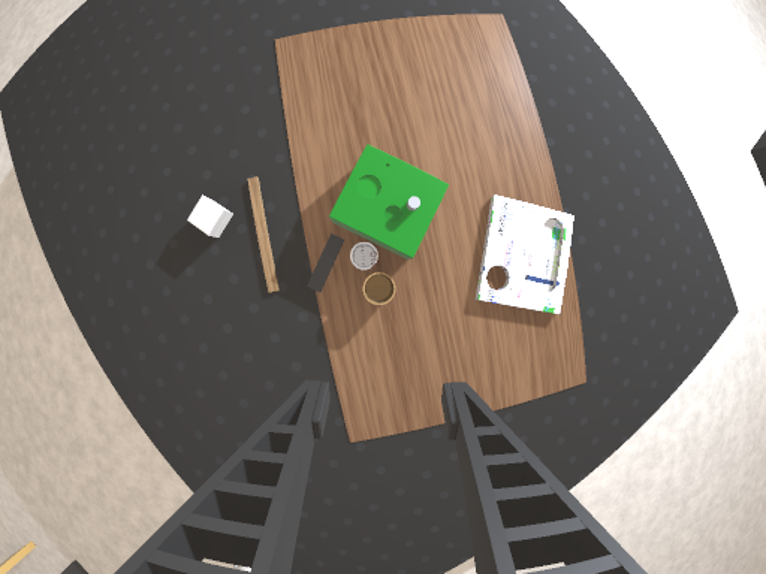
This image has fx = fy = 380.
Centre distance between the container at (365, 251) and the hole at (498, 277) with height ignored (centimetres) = 17
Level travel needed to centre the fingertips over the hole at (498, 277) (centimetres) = 16
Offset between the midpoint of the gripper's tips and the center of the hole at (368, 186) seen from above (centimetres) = 13
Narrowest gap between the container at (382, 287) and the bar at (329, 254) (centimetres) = 4
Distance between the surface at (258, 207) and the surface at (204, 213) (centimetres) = 7
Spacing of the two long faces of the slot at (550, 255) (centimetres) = 3
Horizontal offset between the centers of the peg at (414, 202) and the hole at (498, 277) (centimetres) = 14
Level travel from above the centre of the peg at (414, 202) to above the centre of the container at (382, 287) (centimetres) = 10
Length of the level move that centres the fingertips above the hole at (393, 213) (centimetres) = 11
